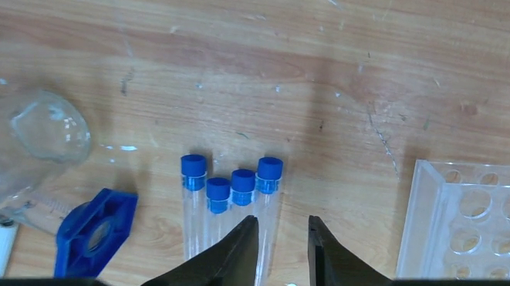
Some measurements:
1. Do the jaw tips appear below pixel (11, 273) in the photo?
No.
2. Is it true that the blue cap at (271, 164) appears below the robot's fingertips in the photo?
No.
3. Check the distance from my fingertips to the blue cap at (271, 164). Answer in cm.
4 cm.
